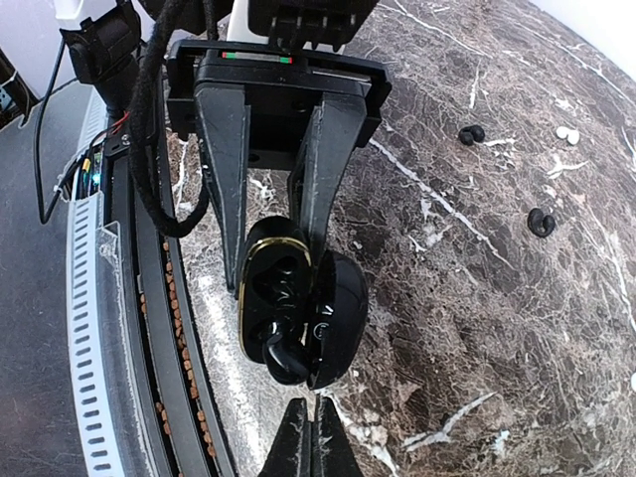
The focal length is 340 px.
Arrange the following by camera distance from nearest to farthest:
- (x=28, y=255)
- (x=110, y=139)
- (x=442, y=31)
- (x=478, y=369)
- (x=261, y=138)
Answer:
(x=261, y=138), (x=478, y=369), (x=28, y=255), (x=110, y=139), (x=442, y=31)

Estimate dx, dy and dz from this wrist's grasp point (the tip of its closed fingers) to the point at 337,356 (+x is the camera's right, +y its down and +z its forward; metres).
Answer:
(0.009, -0.015, 0.008)

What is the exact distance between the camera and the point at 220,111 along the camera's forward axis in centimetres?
11.8

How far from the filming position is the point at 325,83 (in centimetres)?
12.9

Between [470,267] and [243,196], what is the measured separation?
19.1 cm

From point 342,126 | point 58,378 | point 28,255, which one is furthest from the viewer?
point 28,255

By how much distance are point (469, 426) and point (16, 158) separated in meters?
0.654

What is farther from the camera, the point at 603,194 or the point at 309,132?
the point at 603,194

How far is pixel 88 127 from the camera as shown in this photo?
0.384 meters

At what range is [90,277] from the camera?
268 millimetres

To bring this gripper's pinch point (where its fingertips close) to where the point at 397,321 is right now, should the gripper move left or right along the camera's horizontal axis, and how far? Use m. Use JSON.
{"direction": "right", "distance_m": 0.061}

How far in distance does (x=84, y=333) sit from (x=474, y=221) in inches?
13.50

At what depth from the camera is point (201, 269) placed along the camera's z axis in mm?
263

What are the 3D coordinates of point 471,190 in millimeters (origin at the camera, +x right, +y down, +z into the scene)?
(141, -42, 270)

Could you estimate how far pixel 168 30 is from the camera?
8.2 centimetres

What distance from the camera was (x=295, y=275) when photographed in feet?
0.351

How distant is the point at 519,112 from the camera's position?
311mm

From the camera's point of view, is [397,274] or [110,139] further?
[110,139]

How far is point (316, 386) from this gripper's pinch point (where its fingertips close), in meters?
0.016

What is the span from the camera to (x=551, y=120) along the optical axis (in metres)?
0.303

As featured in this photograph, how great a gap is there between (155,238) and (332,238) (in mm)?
156

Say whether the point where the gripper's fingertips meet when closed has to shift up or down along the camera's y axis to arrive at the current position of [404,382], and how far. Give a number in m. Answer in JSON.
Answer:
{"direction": "down", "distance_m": 0.043}

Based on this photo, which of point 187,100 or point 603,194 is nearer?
point 187,100

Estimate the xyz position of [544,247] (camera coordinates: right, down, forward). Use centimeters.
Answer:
(19.5, 0.7, 23.6)

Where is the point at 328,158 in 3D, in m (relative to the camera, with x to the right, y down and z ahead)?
(0.008, -0.031, 0.127)

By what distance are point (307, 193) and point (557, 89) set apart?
0.418 meters

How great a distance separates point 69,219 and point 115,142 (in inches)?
4.16
